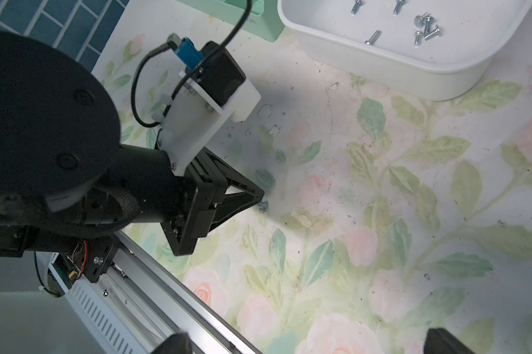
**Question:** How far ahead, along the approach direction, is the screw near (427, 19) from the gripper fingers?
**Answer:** Around 28.1 centimetres.

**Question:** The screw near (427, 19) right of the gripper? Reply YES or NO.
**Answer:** YES.

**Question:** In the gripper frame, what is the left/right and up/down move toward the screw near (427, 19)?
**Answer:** 14.6 centimetres right and 13.4 centimetres up.

